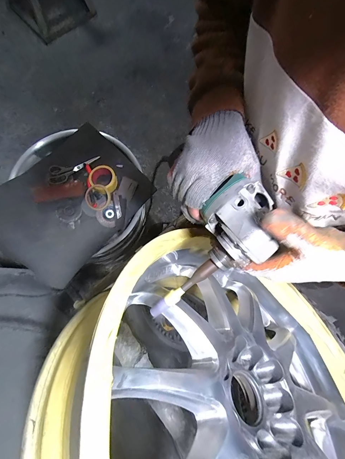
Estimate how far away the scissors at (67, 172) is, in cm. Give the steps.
Edges: (48, 170), (98, 159)
Actual size across the line of sight ≈ 18.5 cm
Size in pixels = sqrt((98 - 48)^2 + (170 - 159)^2) = 51 px
Focal length ≈ 230 px
Depth = focal length * actual size / size in pixels = 230 * 18.5 / 51 = 83.4 cm
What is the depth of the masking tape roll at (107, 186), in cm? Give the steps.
Edges: (87, 179), (117, 179)
Actual size across the line of sight ≈ 10.7 cm
Size in pixels = 117 - 87 = 30 px
Depth = focal length * actual size / size in pixels = 230 * 10.7 / 30 = 82.0 cm
